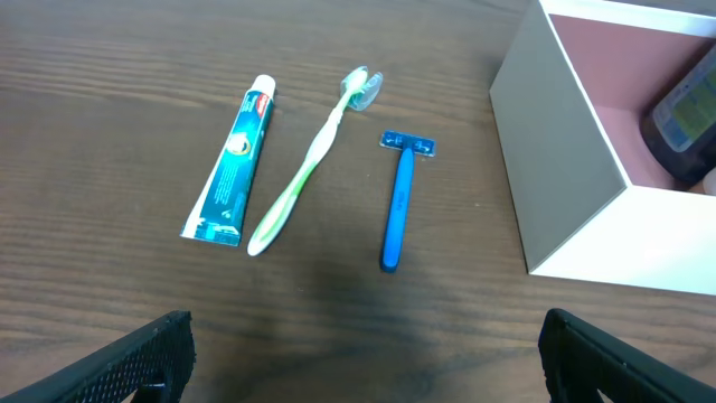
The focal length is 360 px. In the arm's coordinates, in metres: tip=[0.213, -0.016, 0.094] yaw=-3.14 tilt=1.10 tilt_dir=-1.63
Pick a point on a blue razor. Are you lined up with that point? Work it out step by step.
Blue razor: pixel (414, 144)
Going straight down, the gripper lands at: (332, 397)
Offset right in the image ≈ 0.053 m
Offset up in the image ≈ 0.172 m
Image right, in the arm's axes = (cos(yaw), sin(yaw)) = (cos(-3.14), sin(-3.14)) = (-1.000, -0.002)
Image up, in the arm's axes = (-sin(yaw), cos(yaw)) = (0.002, -1.000)
Move = offset right · image right + offset up · image up = 0.053 · (-1.000, -0.002) + 0.172 · (0.002, -1.000) = (-0.053, -0.172) m
Target = tip + move = (0.213, -0.016) + (-0.053, -0.172) = (0.160, -0.188) m
Length of the move = √((-0.053)² + (-0.172)²) = 0.180 m
Lined up (within 0.02 m)? 0.180 ≥ 0.02, so no
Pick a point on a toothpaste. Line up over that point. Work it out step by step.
Toothpaste: pixel (215, 222)
Going straight down, the gripper lands at: (332, 397)
Offset right in the image ≈ -0.076 m
Offset up in the image ≈ 0.090 m
Image right, in the arm's axes = (cos(yaw), sin(yaw)) = (cos(-3.14), sin(-3.14)) = (-1.000, -0.002)
Image up, in the arm's axes = (-sin(yaw), cos(yaw)) = (0.002, -1.000)
Move = offset right · image right + offset up · image up = -0.076 · (-1.000, -0.002) + 0.090 · (0.002, -1.000) = (0.076, -0.090) m
Target = tip + move = (0.213, -0.016) + (0.076, -0.090) = (0.289, -0.106) m
Length of the move = √(0.076² + (-0.090)²) = 0.118 m
Lined up before the move (within 0.02 m)? 0.118 ≥ 0.02, so no
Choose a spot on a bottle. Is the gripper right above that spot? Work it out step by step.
Bottle: pixel (679, 122)
Going straight down, the gripper lands at: (332, 397)
Offset right in the image ≈ 0.263 m
Offset up in the image ≈ 0.193 m
Image right, in the arm's axes = (cos(yaw), sin(yaw)) = (cos(-3.14), sin(-3.14)) = (-1.000, -0.002)
Image up, in the arm's axes = (-sin(yaw), cos(yaw)) = (0.002, -1.000)
Move = offset right · image right + offset up · image up = 0.263 · (-1.000, -0.002) + 0.193 · (0.002, -1.000) = (-0.263, -0.194) m
Target = tip + move = (0.213, -0.016) + (-0.263, -0.194) = (-0.050, -0.210) m
Length of the move = √((-0.263)² + (-0.194)²) = 0.327 m
Lined up (within 0.02 m)? 0.327 ≥ 0.02, so no
